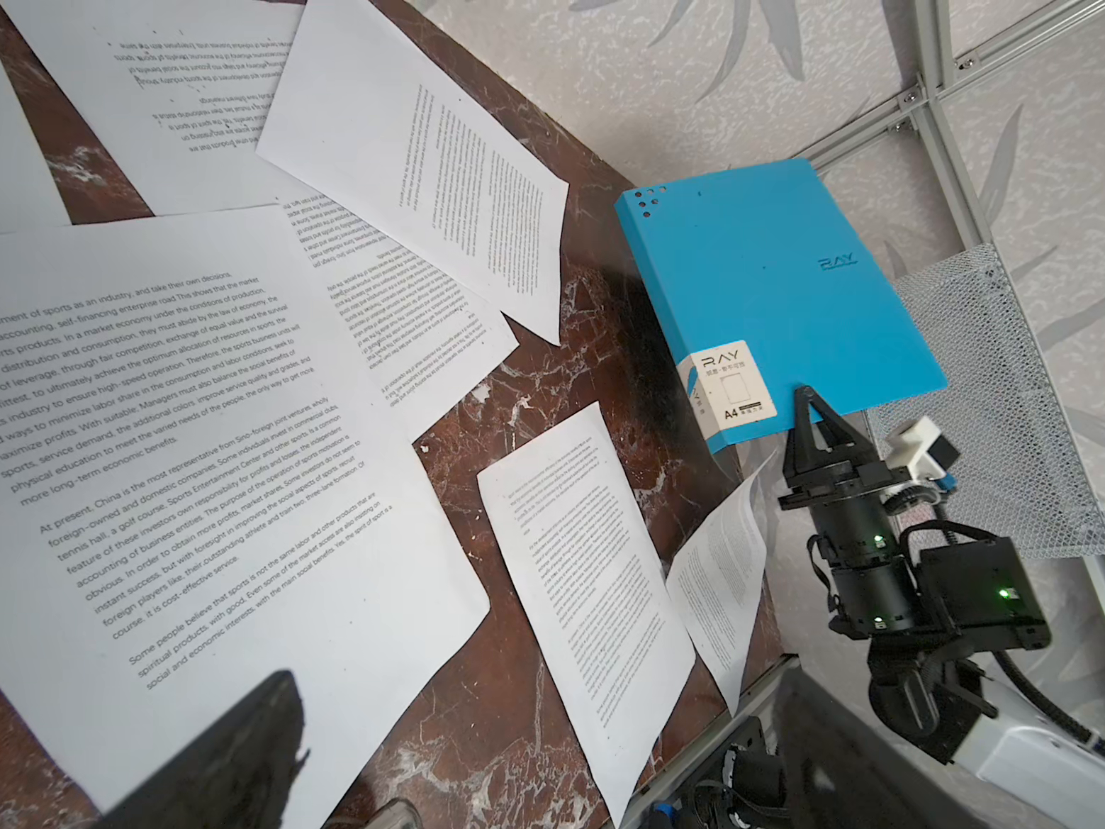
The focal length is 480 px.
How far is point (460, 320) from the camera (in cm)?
40.5
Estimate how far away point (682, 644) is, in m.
0.53
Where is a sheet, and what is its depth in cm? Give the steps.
Location: (578, 551)
Endpoints: (534, 439), (654, 743)
Span in pixels = √((654 - 534)² + (743 - 439)²) = 327 px
Physical span ≈ 29.5 cm
Distance from the camera = focal length · physical span / span in pixels = 480 · 29.5 / 327 = 43.3 cm
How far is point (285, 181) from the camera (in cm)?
31.9
